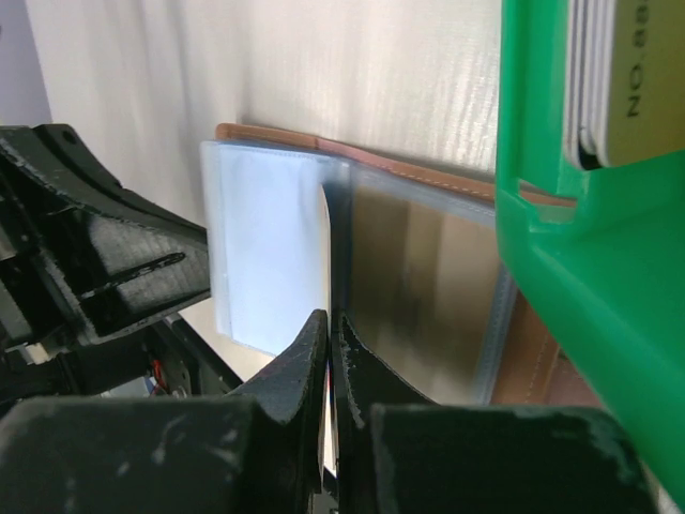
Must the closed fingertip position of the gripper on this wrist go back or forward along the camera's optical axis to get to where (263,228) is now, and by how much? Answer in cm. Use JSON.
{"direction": "forward", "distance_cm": 2.5}

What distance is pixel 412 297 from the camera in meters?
0.142

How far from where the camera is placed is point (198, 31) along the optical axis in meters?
0.204

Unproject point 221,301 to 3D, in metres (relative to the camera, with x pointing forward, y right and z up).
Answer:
(0.197, -0.057, -0.019)

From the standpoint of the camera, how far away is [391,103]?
13.2 centimetres

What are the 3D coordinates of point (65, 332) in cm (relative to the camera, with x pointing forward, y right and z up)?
(19.1, -12.7, -3.3)

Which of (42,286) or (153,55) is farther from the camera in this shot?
(153,55)

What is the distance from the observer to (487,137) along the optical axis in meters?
0.111

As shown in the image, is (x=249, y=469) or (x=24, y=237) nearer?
(x=249, y=469)

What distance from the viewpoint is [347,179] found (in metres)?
0.147

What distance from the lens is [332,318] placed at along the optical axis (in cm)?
13.6

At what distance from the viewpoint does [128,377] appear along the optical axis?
36.7cm

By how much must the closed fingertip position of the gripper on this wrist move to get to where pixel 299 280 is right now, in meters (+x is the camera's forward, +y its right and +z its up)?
(0.025, -0.014, 0.012)

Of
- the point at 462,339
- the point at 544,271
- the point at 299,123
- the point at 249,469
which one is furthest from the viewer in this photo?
the point at 299,123

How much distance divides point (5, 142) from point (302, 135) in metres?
0.120

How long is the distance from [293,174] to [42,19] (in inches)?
16.81

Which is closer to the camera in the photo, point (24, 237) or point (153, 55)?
point (24, 237)

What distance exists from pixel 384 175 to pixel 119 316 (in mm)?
150

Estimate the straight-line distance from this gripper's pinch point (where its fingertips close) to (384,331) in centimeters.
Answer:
2.3

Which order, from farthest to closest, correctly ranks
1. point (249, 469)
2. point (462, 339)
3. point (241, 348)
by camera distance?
point (241, 348)
point (462, 339)
point (249, 469)

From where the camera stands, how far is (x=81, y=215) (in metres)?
0.187

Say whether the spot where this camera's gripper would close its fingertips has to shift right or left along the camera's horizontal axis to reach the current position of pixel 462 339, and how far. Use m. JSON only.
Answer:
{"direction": "right", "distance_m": 0.042}

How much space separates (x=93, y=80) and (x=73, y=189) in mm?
217

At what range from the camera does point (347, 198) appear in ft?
0.491

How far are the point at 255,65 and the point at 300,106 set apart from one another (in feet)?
0.111

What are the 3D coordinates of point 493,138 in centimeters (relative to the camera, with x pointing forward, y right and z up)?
(11.0, 4.0, 3.2)
